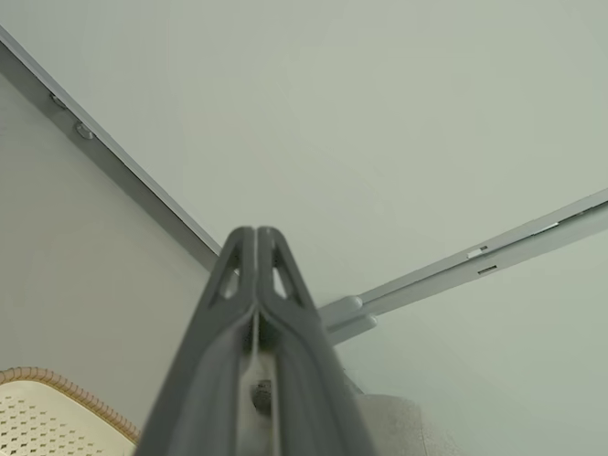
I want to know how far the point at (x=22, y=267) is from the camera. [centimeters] 56.3
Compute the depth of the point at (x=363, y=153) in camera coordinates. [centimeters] 75.0
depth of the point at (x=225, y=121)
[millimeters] 707
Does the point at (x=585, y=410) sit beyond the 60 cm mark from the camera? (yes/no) yes
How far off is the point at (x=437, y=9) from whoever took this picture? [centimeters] 61.8
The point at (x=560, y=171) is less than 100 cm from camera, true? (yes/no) yes
